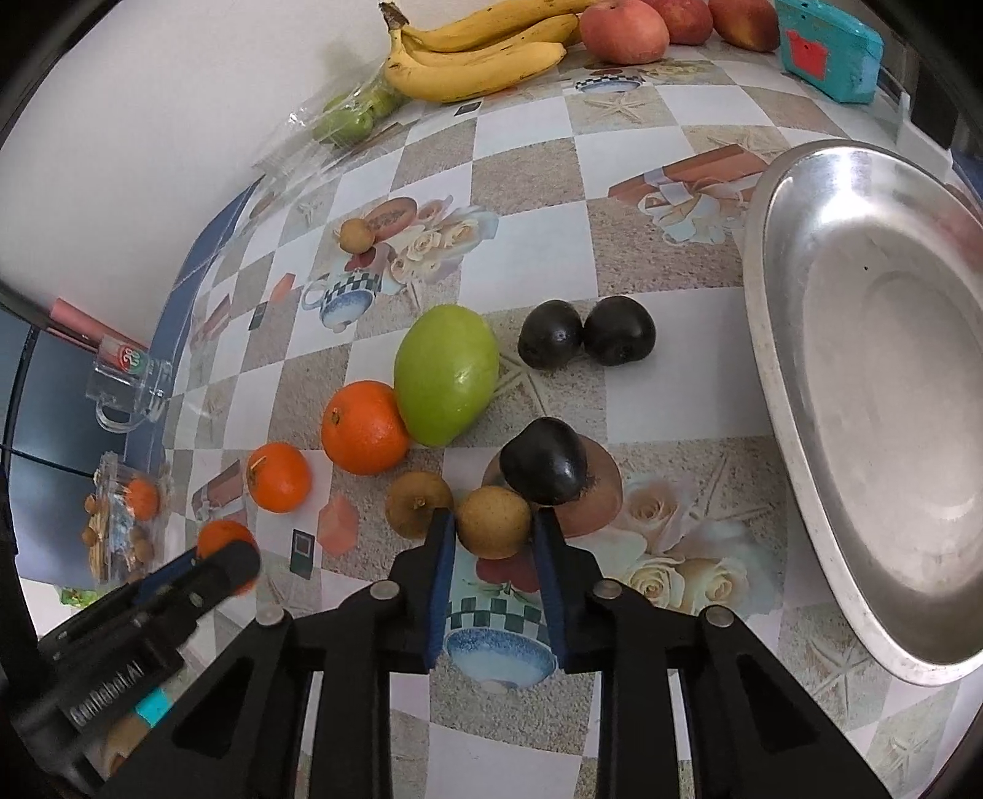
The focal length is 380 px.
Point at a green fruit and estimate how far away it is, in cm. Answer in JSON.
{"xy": [445, 373], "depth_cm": 12.8}
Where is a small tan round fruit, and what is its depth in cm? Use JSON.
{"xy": [493, 517], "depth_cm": 11.9}
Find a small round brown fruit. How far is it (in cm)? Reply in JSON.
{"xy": [356, 236], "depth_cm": 20.1}
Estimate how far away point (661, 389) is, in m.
0.13
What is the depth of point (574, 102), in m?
0.18
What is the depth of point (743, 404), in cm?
11.2
